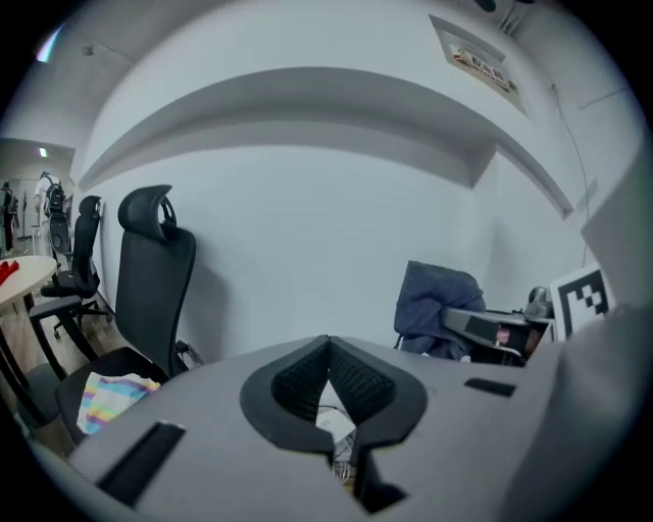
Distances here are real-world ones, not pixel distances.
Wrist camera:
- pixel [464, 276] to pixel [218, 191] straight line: 0.694 meters.
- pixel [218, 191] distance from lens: 0.461 meters.
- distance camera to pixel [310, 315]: 0.494 meters.
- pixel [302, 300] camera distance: 0.489 meters.
